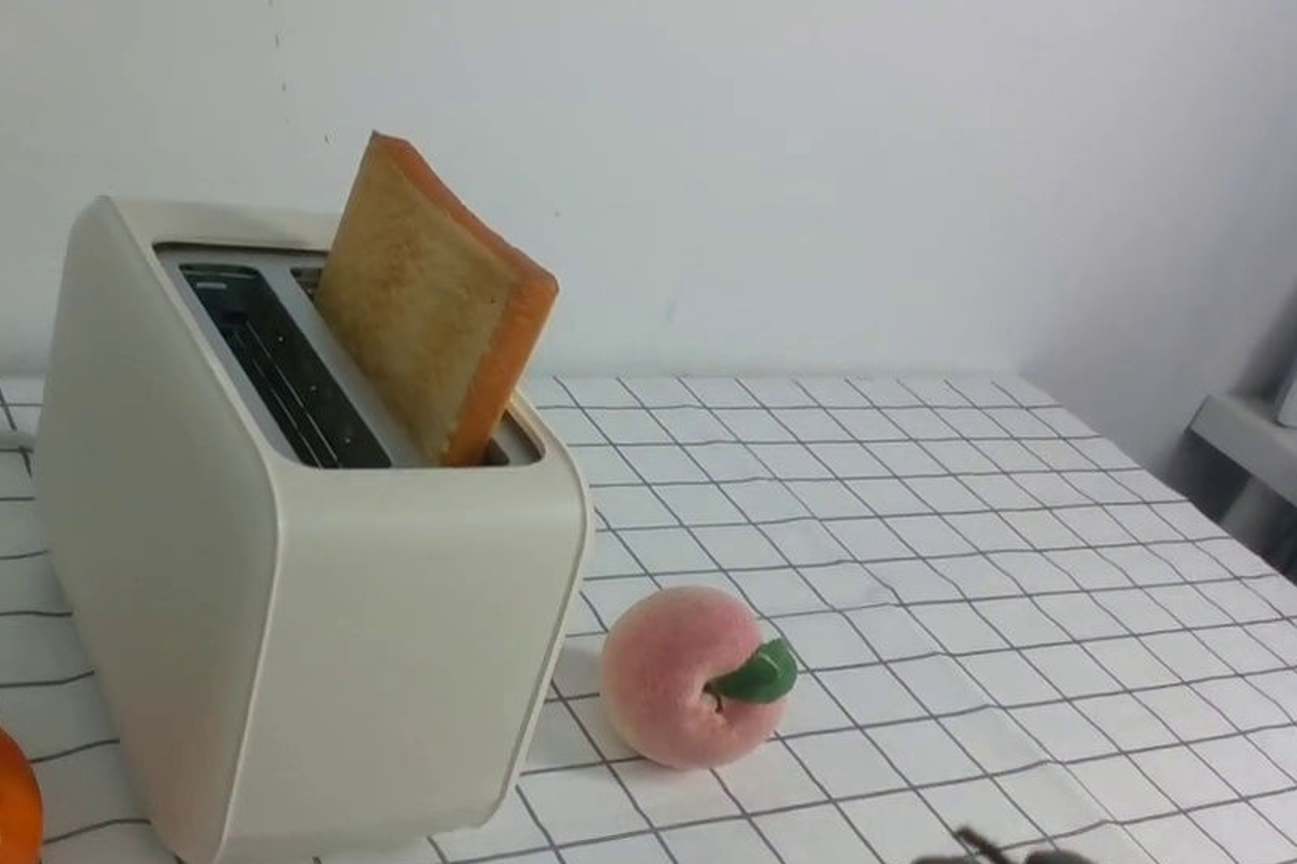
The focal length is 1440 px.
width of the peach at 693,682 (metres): 0.075
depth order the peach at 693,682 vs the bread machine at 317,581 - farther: peach
